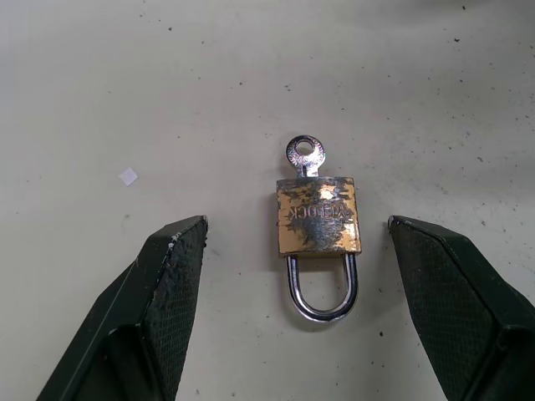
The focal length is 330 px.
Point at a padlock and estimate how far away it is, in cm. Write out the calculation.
Location: (318, 216)
Edges: (315, 139), (322, 322)
Apparent span = √((322 - 315)² + (322 - 139)²) = 183 px
Physical span ≈ 5.7 cm
Depth = focal length × physical span / apparent span = 330 × 5.7 / 183 = 10.3 cm
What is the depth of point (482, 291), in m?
0.063
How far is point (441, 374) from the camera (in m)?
0.072
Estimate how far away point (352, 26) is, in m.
0.130
